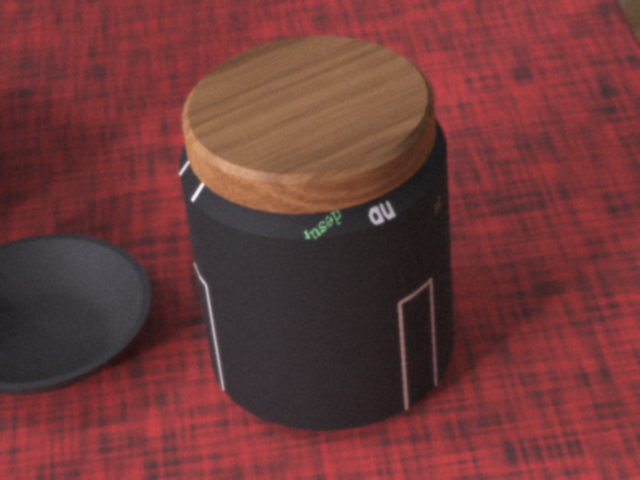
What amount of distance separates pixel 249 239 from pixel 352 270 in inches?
1.28

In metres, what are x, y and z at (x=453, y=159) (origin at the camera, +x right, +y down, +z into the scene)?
(0.054, -0.032, 0.656)

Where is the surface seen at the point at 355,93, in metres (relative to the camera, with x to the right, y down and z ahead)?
(0.011, -0.045, 0.507)

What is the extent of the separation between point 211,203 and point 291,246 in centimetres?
3.0

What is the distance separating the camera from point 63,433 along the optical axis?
1.821 ft

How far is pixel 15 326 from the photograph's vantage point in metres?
0.59

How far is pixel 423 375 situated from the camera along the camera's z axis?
540 millimetres

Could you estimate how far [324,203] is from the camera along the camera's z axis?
0.48 metres

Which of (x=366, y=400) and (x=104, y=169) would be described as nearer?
(x=366, y=400)

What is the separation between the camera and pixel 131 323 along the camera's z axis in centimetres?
57.7

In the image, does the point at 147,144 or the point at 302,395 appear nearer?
the point at 302,395

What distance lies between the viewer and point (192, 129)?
499 mm

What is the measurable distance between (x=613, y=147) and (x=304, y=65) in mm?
181

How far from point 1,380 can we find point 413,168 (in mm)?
174

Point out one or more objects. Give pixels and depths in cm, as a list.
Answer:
- jar [320, 231]: 48.6 cm

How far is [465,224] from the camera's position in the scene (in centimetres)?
62.4

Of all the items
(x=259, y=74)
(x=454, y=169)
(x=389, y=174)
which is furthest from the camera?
(x=454, y=169)

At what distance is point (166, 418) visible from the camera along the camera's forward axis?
55.7 centimetres
